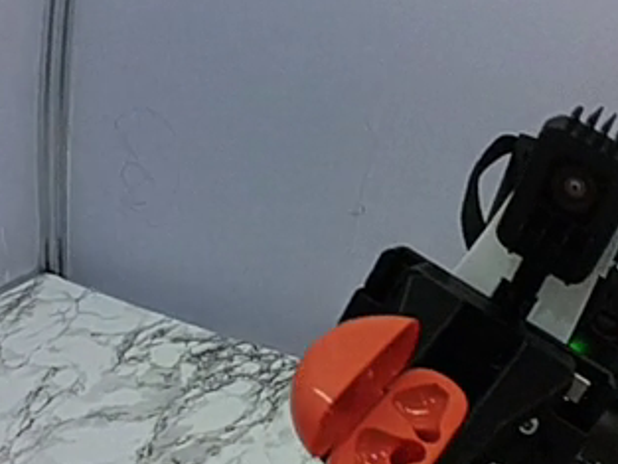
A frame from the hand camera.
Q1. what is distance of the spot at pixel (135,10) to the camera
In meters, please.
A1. 0.803

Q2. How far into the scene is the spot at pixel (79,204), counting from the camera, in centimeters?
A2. 92.6

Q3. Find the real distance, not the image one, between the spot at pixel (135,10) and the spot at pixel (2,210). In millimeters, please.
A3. 320

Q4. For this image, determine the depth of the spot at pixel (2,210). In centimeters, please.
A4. 84.6

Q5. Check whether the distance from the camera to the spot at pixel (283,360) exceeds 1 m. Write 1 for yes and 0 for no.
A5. 0

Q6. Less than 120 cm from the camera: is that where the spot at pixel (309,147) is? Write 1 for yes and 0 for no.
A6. 1

